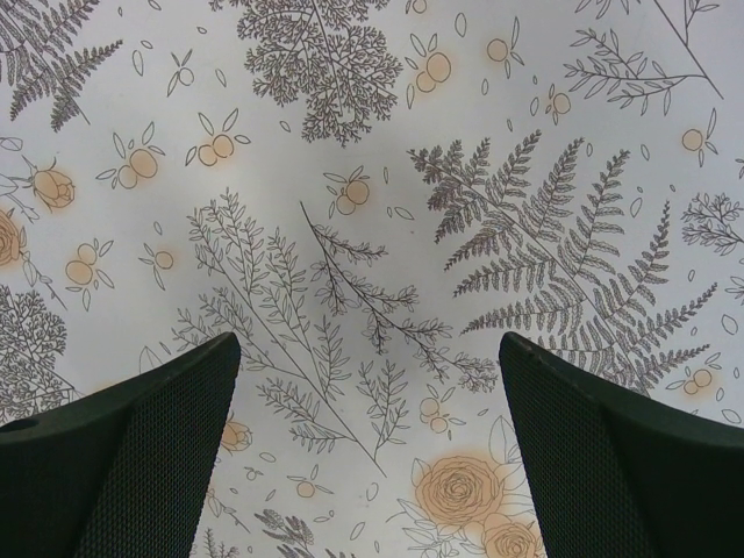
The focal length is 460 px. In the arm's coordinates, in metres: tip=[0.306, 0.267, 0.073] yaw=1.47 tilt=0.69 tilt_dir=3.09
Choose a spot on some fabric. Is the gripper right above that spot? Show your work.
Fabric: at (367, 186)
Going straight down, the gripper lands at: (375, 303)
Offset right in the image ≈ -0.004 m
Offset up in the image ≈ 0.051 m
Image right, in the arm's axes = (cos(yaw), sin(yaw)) = (cos(1.47), sin(1.47)) = (0.101, 0.995)
Image up, in the arm's axes = (-sin(yaw), cos(yaw)) = (-0.995, 0.101)
Move = offset right × image right + offset up × image up = -0.004 × (0.101, 0.995) + 0.051 × (-0.995, 0.101) = (-0.051, 0.001) m
Target = tip + move = (0.306, 0.267) + (-0.051, 0.001) = (0.255, 0.268) m
Length of the move = √((-0.051)² + 0.001²) = 0.051 m
Lined up (within 0.02 m)? 0.051 ≥ 0.02, so no
